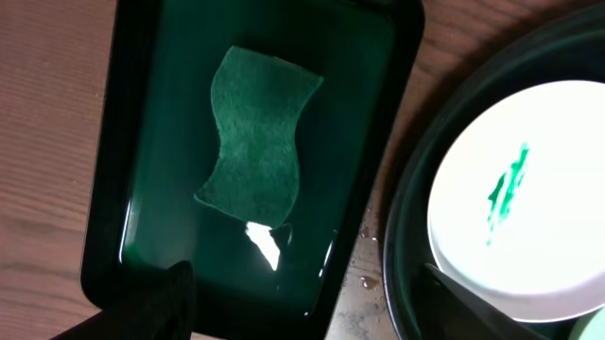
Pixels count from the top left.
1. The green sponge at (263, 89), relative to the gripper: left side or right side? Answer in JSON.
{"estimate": "left"}
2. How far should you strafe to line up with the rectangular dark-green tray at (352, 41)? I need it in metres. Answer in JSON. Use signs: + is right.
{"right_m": 0.036}
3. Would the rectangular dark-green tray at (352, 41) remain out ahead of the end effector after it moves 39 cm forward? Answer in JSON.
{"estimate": false}
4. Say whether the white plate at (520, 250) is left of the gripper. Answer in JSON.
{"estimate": false}
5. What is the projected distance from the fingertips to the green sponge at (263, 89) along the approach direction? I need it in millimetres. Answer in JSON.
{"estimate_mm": 138}
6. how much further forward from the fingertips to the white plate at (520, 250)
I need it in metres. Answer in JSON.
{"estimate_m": 0.127}
